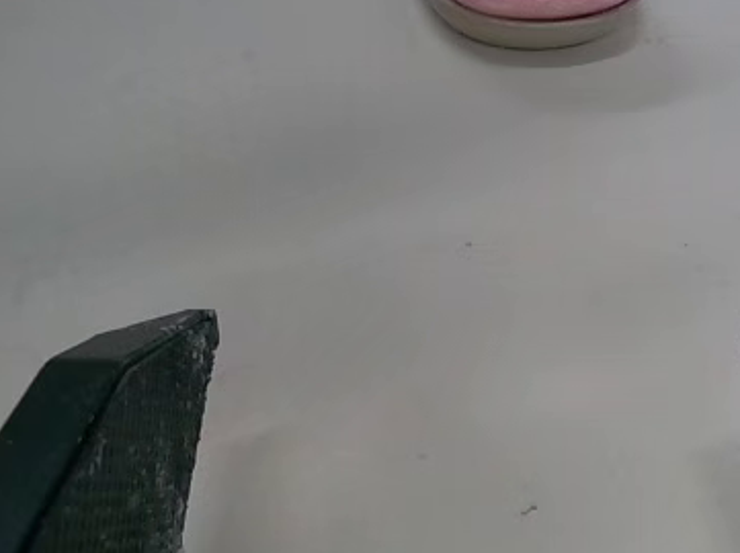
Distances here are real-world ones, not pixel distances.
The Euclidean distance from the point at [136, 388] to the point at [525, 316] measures 8.2 centimetres.
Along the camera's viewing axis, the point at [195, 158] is 17.0 centimetres out.
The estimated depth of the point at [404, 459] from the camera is 12.2 centimetres.
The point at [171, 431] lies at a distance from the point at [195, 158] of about 9.3 centimetres.
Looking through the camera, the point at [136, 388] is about 7.7 centimetres away.
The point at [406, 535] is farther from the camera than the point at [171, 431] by 2.5 centimetres.
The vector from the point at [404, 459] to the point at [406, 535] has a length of 1.2 centimetres.
